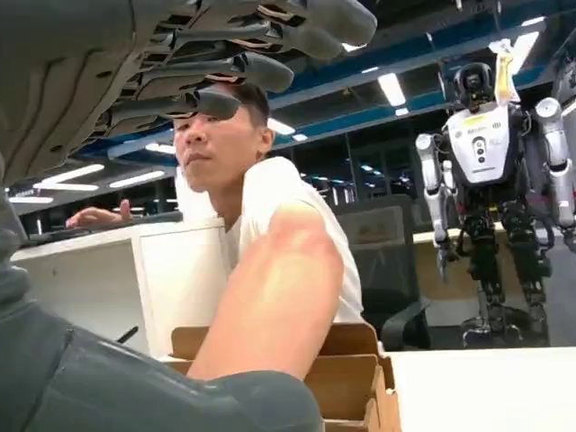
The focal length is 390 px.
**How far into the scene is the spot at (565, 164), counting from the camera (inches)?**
69.8 in or so.

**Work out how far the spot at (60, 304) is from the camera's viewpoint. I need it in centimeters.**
79.7 cm, roughly.

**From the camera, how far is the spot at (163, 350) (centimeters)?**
The spot at (163, 350) sits about 51.0 cm away.

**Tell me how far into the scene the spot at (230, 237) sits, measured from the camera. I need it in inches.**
Its depth is about 26.5 in.

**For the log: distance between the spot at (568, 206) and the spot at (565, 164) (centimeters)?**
Estimated: 19.3 cm.

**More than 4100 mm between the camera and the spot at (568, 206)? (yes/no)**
no

